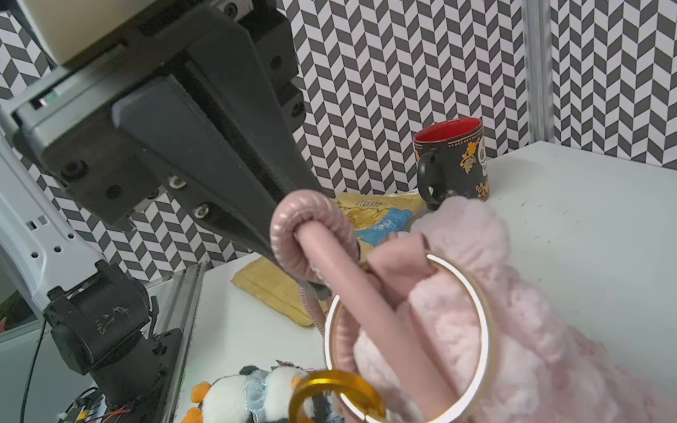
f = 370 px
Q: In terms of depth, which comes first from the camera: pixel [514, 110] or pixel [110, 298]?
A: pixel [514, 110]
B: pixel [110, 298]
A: B: pixel [110, 298]
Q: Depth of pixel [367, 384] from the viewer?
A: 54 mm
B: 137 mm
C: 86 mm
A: C: 86 mm
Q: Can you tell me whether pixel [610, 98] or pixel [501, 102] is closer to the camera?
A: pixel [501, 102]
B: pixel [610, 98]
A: B: pixel [610, 98]
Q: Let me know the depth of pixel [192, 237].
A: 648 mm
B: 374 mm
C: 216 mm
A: A: 648 mm
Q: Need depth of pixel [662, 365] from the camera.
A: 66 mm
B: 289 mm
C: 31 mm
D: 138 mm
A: B: 289 mm
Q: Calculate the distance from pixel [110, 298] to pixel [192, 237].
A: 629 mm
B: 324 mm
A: B: 324 mm
